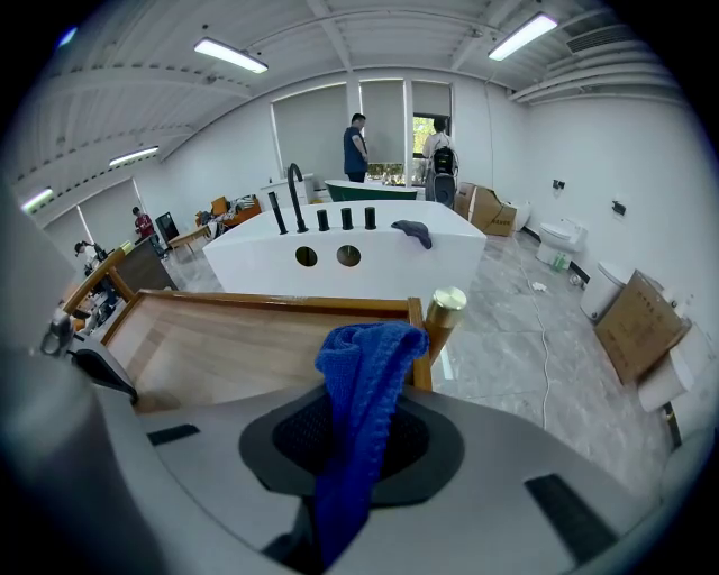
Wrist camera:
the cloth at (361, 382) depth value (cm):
7.7
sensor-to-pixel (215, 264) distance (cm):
88.3
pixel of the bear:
Not in view
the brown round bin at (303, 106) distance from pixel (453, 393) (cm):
Not in the image
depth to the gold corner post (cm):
10.7
